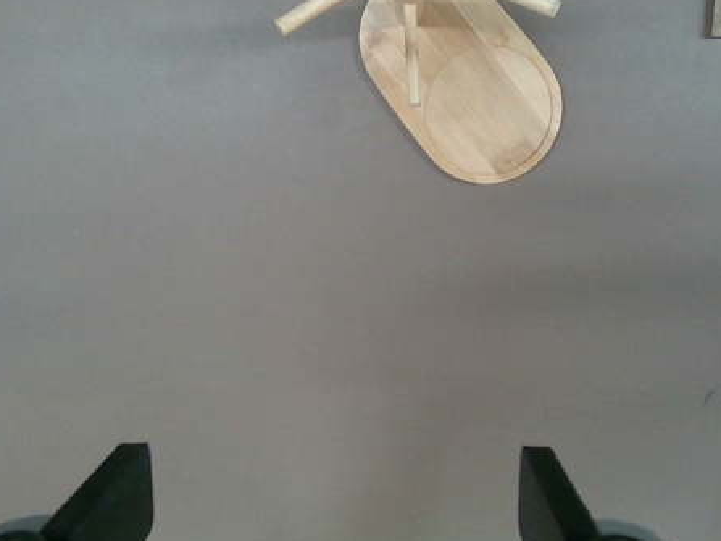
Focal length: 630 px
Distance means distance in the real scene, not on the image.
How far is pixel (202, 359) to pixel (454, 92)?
37.3 cm

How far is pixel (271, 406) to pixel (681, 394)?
43.1 cm

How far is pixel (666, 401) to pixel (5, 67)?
74.6 cm

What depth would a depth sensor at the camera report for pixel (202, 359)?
66.5 cm

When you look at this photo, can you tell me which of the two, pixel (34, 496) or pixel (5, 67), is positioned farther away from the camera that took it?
Pixel (34, 496)

